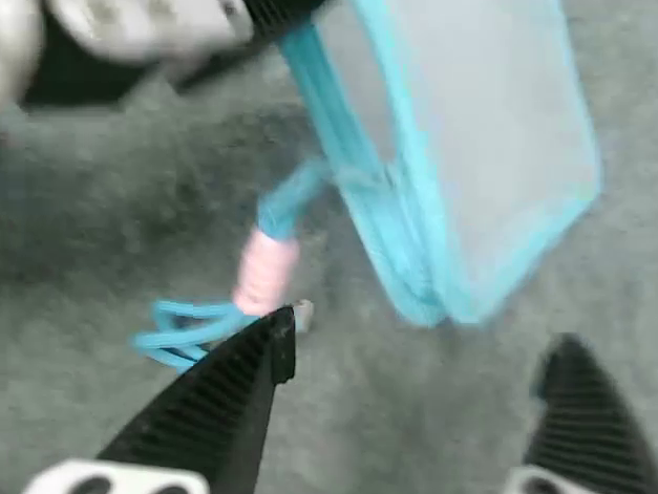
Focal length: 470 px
<question>What distance is the spot at pixel [278, 336] from the camera at?
A) 3 inches
B) 5 inches</question>
<answer>B</answer>
<question>Work out which of the spot at pixel [37, 333] and the spot at pixel [272, 338] is closer to the camera.
A) the spot at pixel [272, 338]
B) the spot at pixel [37, 333]</question>
<answer>A</answer>
<question>Any idea how far the spot at pixel [272, 338] is from the spot at pixel [37, 333]?
A) 6 inches
B) 9 inches</question>
<answer>A</answer>
<question>Of the spot at pixel [99, 345] and the spot at pixel [536, 269], which lies nearer to the camera?
A) the spot at pixel [99, 345]
B) the spot at pixel [536, 269]</question>
<answer>A</answer>
<question>How far away does the spot at pixel [109, 371] sit from the point where this was shot?
A) 6 inches
B) 17 inches
C) 12 inches
D) 8 inches</question>
<answer>D</answer>
